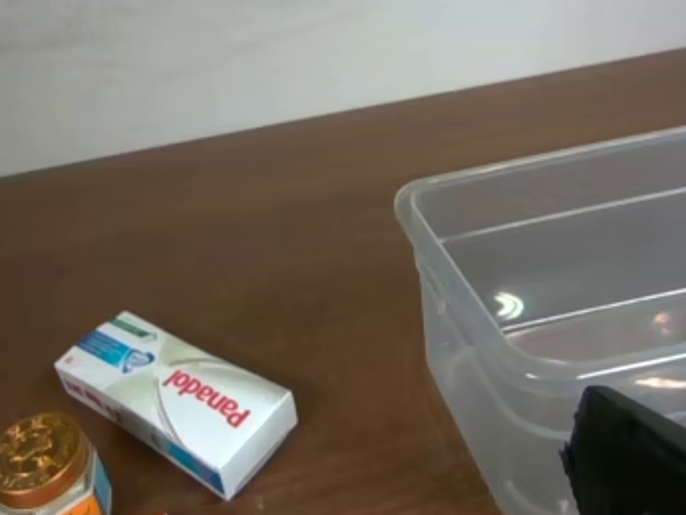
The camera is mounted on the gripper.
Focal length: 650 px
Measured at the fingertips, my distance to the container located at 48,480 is eighteen centimetres.
